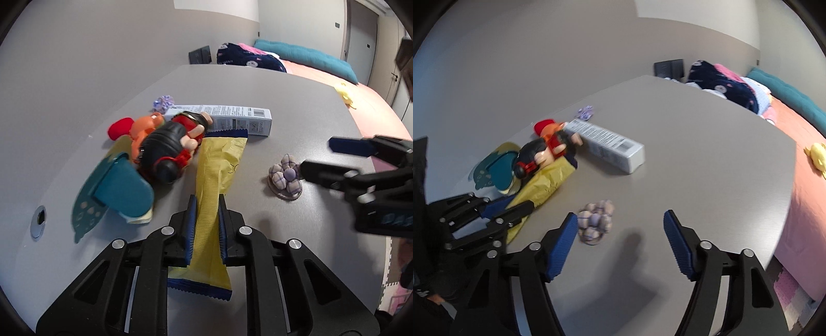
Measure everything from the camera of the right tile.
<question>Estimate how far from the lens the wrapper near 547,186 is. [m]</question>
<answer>0.160</answer>
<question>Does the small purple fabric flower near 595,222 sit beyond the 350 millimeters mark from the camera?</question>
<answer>Nope.</answer>
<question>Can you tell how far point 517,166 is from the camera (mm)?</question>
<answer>170</answer>
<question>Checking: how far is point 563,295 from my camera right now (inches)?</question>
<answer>4.3</answer>
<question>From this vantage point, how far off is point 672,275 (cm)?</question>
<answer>11.0</answer>
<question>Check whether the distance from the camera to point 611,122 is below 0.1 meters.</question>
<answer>Nope.</answer>
